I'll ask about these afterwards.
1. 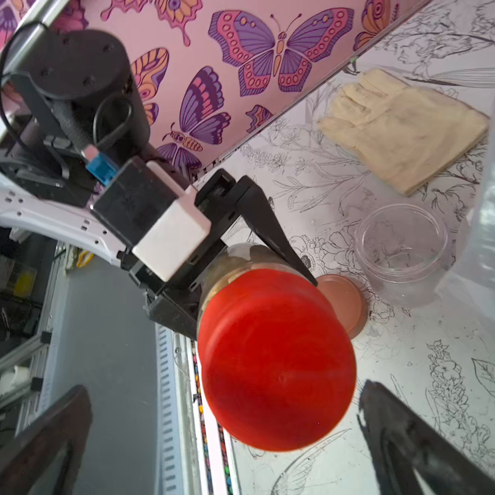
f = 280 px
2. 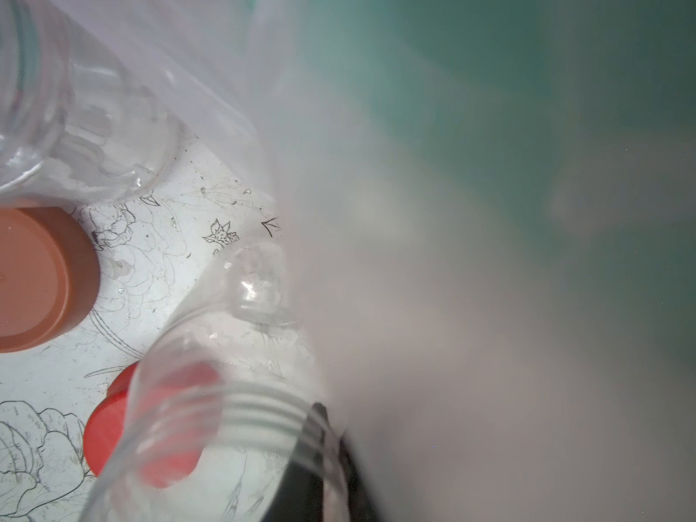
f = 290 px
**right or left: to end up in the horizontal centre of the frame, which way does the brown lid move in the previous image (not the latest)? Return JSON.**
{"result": "left"}

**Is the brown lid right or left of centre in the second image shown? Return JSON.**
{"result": "left"}

